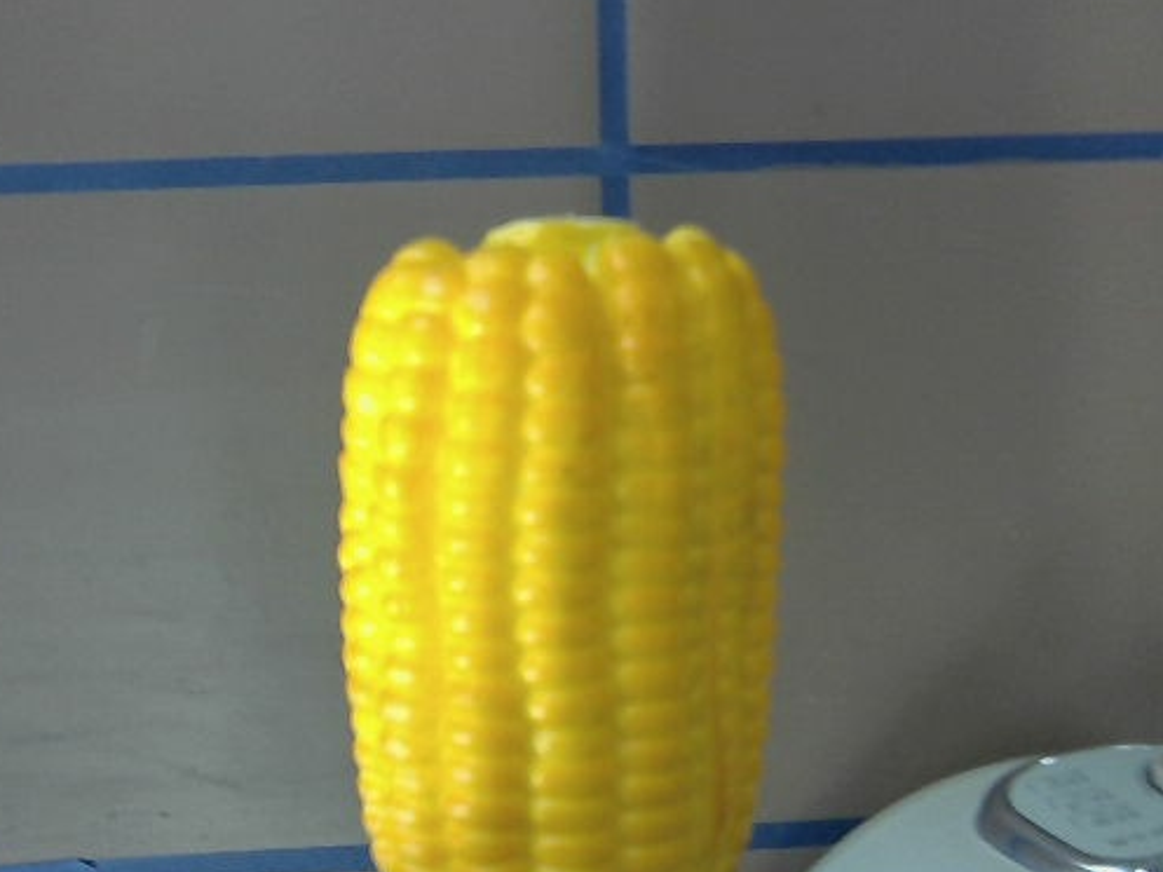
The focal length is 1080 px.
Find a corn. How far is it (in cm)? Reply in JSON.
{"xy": [559, 465], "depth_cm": 10.5}
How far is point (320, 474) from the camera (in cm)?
37.1
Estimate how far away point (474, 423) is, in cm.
10.6
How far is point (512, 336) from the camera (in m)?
0.105
